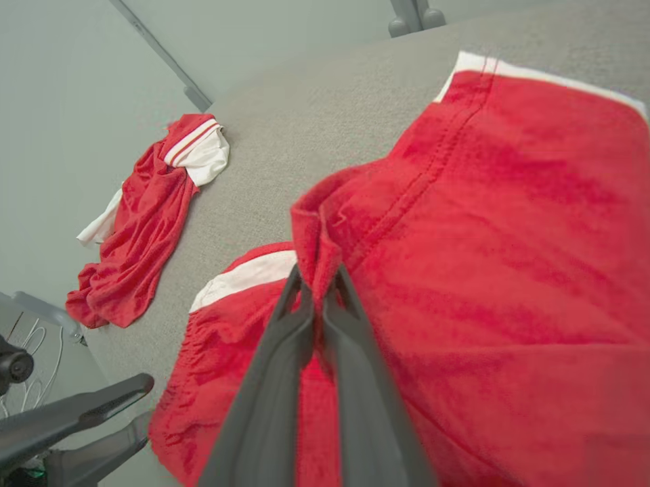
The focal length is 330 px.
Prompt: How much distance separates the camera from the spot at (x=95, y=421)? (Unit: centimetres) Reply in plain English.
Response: 13.8 cm.

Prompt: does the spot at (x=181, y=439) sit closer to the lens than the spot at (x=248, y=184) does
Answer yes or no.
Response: yes

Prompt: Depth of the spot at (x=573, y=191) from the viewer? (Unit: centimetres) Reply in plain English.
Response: It's about 12.3 cm away.

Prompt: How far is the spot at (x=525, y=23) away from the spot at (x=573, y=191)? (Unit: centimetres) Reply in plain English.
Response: It comes to 19.2 cm.

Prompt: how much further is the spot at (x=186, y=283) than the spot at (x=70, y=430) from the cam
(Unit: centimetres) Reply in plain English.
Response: It's 14.8 cm farther away.

